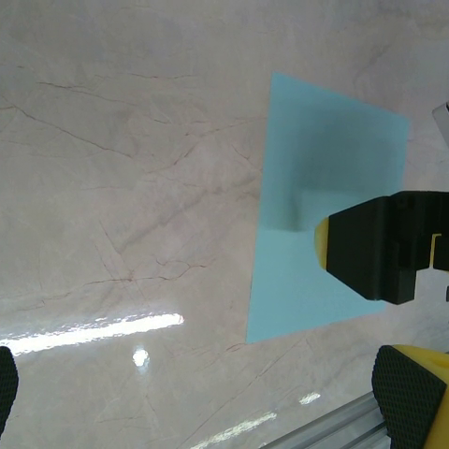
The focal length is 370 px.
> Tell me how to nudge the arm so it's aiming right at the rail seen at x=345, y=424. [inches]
6.1 to the right; 10.4 down
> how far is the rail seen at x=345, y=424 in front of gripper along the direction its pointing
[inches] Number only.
6.7
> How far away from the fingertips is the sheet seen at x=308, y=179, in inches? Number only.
8.6
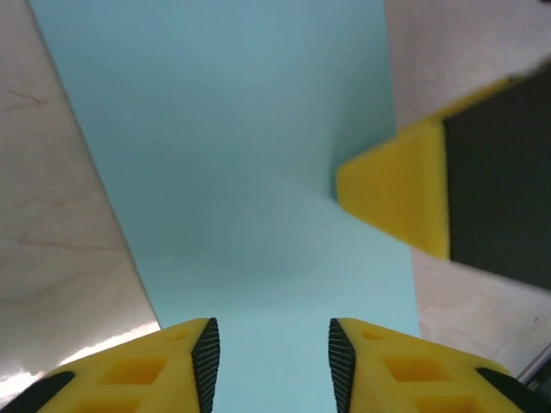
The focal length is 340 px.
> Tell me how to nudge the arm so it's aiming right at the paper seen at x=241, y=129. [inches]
0.5 to the left; 1.7 up
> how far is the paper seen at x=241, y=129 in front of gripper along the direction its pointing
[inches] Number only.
2.5
